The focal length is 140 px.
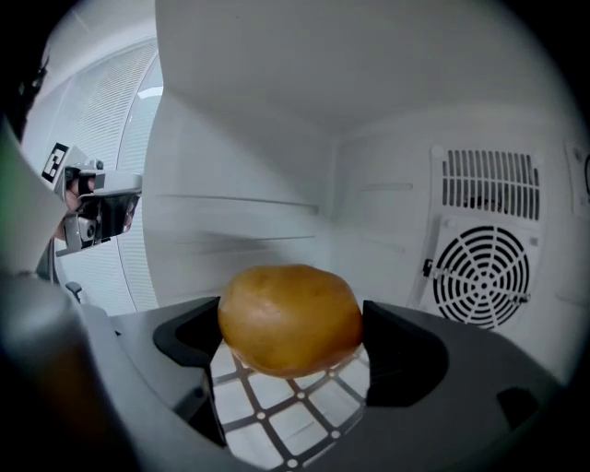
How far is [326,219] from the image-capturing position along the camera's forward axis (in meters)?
0.18

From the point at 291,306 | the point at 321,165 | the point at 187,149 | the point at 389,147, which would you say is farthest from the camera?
the point at 321,165

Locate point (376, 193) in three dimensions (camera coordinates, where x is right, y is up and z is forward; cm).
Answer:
(8.6, 4.5, 13.2)

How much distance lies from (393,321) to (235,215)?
143 millimetres

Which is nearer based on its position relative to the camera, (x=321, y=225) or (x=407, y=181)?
(x=407, y=181)

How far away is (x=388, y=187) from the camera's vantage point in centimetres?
12.2

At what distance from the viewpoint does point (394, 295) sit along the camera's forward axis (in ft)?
0.39

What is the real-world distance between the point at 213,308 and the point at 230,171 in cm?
11.2

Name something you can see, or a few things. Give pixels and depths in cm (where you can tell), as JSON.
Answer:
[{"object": "fan grille", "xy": [485, 277]}, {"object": "wire shelf", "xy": [277, 415]}, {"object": "round golden-brown bun", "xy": [290, 319], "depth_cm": 6.6}]

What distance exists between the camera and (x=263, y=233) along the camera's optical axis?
143 millimetres

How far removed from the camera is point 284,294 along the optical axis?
71mm

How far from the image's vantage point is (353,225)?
0.16 meters

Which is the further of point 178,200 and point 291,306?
point 178,200

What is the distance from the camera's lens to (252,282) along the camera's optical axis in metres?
0.08

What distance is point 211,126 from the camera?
0.307 ft

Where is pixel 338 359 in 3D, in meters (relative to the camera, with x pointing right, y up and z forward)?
(0.028, -0.080, 0.071)

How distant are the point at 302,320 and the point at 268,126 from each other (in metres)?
0.17

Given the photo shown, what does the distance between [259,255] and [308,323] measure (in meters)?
0.09
